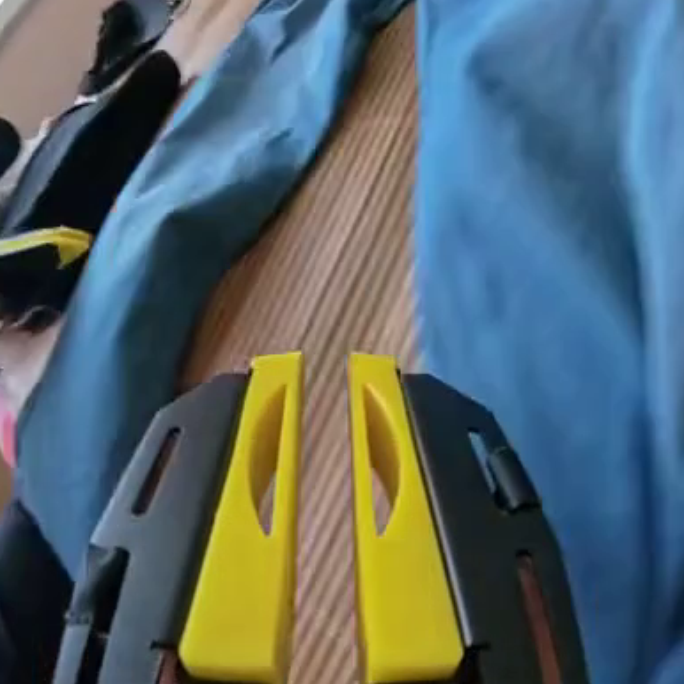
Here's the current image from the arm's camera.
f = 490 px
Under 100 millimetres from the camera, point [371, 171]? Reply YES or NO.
NO
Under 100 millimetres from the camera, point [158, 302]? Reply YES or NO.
NO
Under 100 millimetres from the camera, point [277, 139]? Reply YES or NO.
NO
